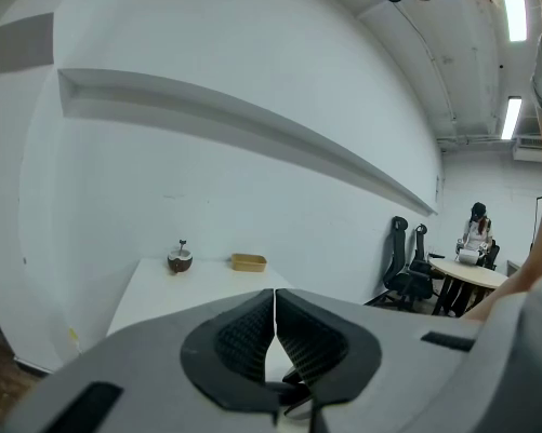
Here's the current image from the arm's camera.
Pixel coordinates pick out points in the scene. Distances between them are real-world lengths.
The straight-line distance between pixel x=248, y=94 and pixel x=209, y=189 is 46.8 cm.
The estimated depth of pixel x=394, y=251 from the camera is 165.4 cm.
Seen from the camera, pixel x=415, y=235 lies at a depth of 229.1 cm.
